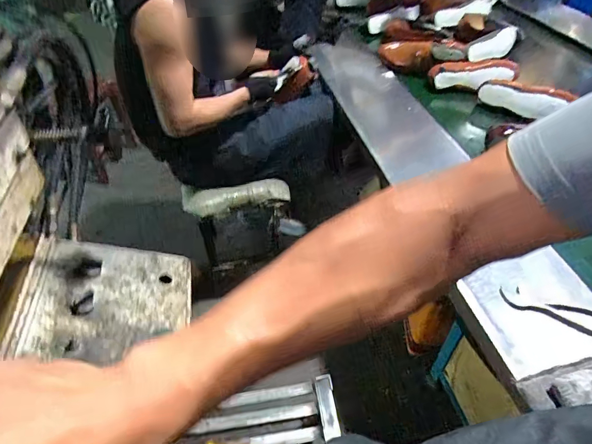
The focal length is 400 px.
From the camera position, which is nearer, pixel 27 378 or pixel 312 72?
pixel 27 378

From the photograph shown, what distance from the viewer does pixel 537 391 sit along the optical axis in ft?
1.858

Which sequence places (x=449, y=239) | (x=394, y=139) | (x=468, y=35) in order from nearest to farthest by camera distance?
1. (x=449, y=239)
2. (x=394, y=139)
3. (x=468, y=35)

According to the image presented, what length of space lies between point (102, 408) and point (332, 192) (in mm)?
1320

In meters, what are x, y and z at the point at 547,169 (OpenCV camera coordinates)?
(0.150, -0.031, 0.239)

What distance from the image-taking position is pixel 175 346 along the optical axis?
0.248 meters

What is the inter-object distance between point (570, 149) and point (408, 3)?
165.1 cm

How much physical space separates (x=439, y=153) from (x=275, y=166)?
0.647m

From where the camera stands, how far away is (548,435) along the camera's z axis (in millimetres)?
423

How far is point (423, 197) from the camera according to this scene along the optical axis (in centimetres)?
27.4

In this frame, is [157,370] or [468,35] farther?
[468,35]

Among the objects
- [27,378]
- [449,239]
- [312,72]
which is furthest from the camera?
[312,72]

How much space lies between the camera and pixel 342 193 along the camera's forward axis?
150.7 cm

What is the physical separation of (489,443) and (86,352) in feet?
1.622

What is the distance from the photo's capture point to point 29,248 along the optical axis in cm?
58.6

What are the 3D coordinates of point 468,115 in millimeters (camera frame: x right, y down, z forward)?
(565, -349, 1321)

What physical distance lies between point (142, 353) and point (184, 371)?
3.6cm

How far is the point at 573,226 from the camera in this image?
24.7 centimetres

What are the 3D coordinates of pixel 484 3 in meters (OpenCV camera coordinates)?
(0.839, -0.972, 1.795)

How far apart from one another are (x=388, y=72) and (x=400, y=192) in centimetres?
118.9

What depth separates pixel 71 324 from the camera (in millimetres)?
543

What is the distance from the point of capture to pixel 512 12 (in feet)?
6.308
